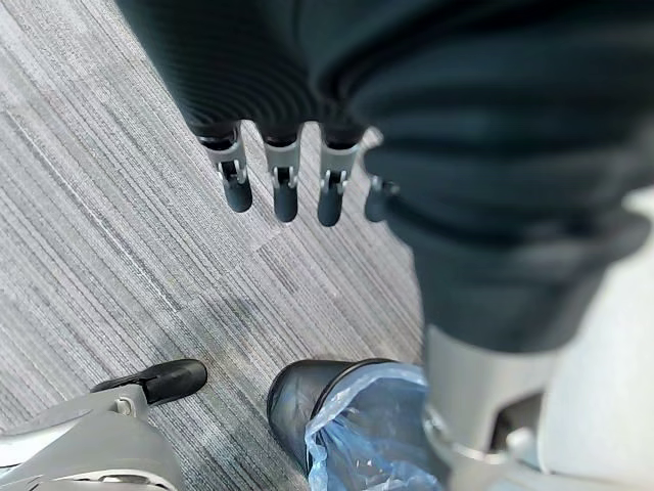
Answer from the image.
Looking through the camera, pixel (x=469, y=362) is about 66mm away.
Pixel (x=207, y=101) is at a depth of 85mm.
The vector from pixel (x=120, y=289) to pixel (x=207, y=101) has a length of 557mm.
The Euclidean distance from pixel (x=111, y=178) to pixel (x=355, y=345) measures 539mm.
